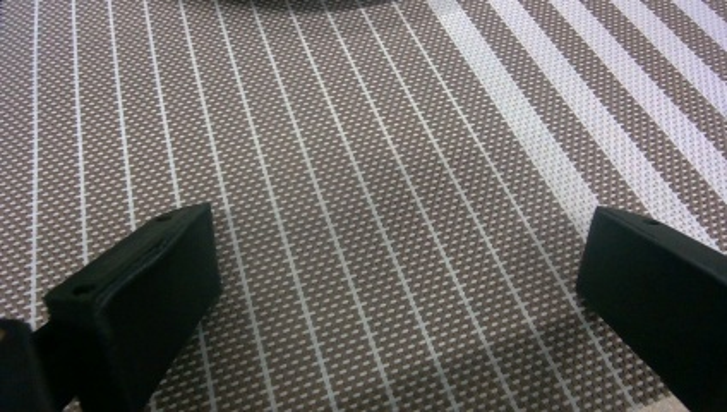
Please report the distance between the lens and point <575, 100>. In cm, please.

approx. 12.2 cm

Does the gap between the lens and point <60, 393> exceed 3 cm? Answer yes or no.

yes

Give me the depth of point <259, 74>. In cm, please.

approx. 12.6 cm

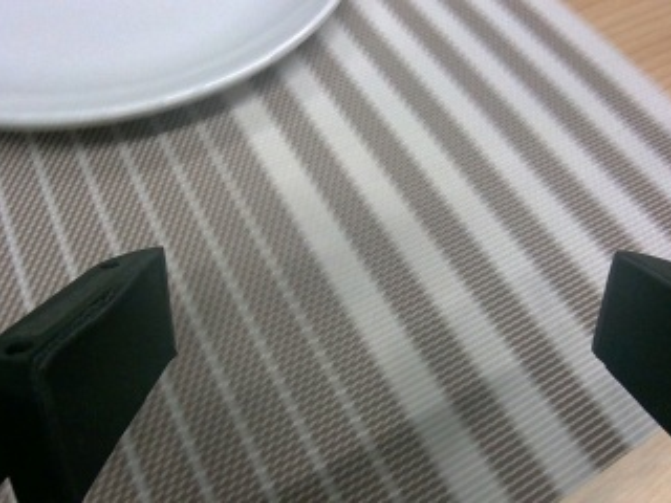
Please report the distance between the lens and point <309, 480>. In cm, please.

approx. 10.6 cm

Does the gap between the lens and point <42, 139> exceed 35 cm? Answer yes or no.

no

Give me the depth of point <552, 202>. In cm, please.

approx. 14.6 cm

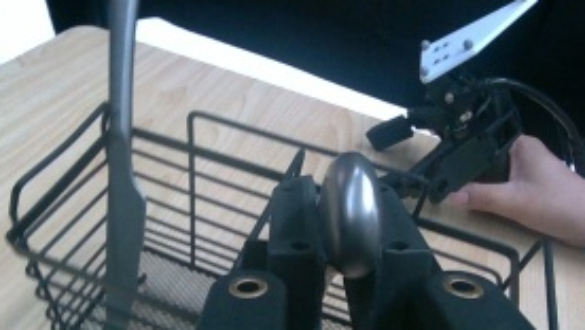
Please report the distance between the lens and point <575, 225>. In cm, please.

approx. 35.2 cm

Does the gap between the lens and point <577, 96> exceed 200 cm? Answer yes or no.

no

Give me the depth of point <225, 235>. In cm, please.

approx. 34.7 cm

